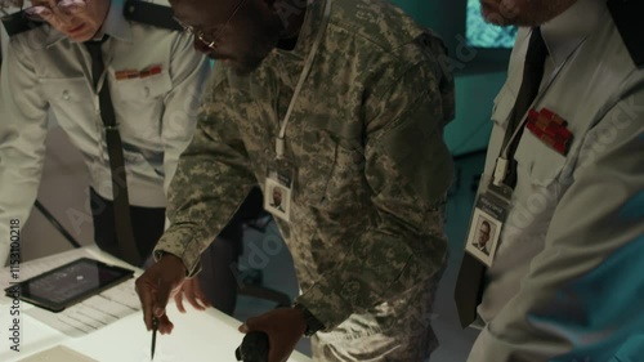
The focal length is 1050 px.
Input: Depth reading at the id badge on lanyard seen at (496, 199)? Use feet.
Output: around 5.5 ft
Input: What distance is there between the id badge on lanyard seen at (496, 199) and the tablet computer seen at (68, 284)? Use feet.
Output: around 3.0 ft
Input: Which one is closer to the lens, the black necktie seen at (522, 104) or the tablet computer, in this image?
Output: the black necktie
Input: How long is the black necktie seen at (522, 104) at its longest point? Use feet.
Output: around 1.7 ft
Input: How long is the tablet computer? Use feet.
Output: around 0.8 ft
